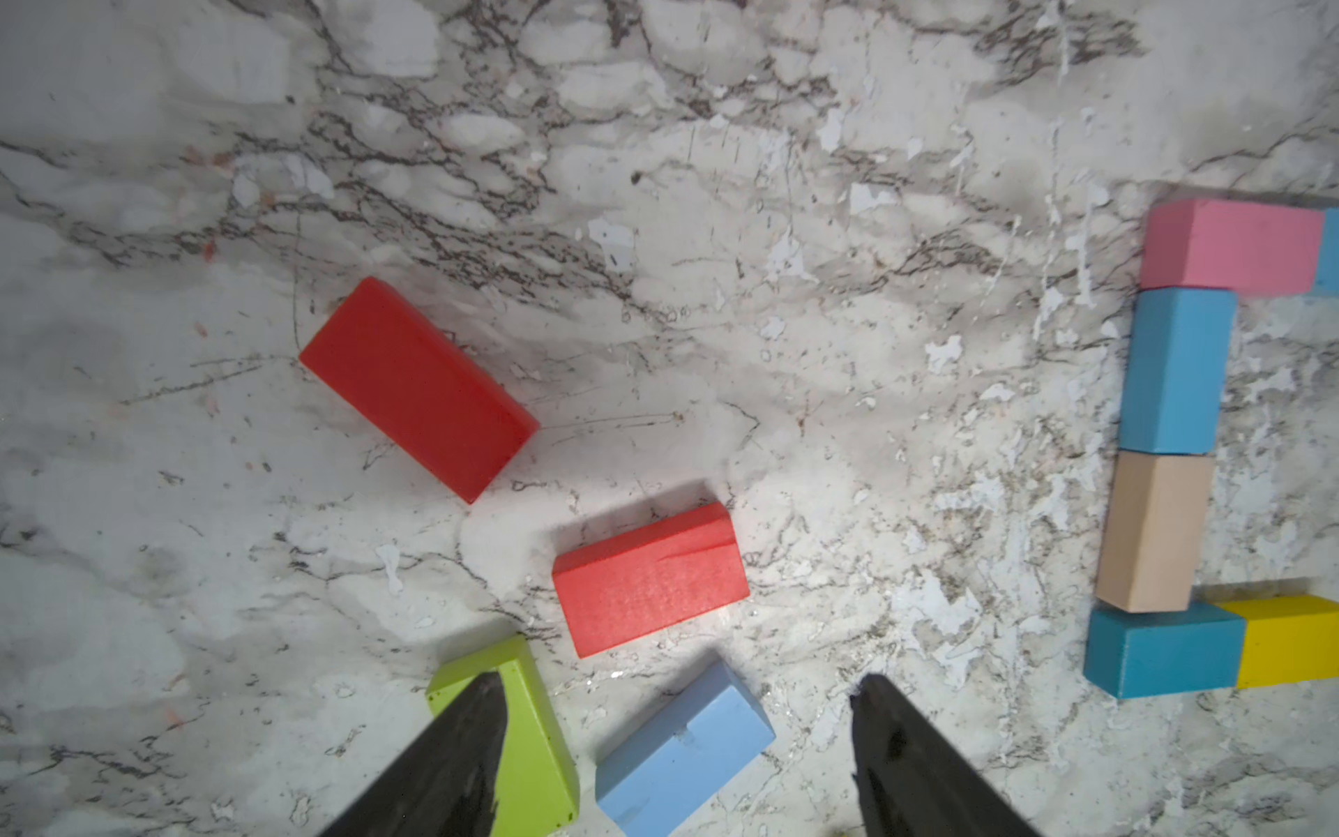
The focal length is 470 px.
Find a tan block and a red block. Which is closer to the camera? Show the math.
Tan block: pixel (1160, 492), depth ≈ 18.2 cm
Red block: pixel (379, 353), depth ≈ 13.4 cm
Depths: 13.4 < 18.2
Closer to the camera: red block
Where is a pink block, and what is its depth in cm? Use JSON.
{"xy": [1229, 245], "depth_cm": 17.3}
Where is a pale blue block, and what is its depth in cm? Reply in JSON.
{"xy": [708, 734], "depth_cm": 16.4}
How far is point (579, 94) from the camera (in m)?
0.148
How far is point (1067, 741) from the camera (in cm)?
20.9
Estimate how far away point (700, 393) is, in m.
0.166
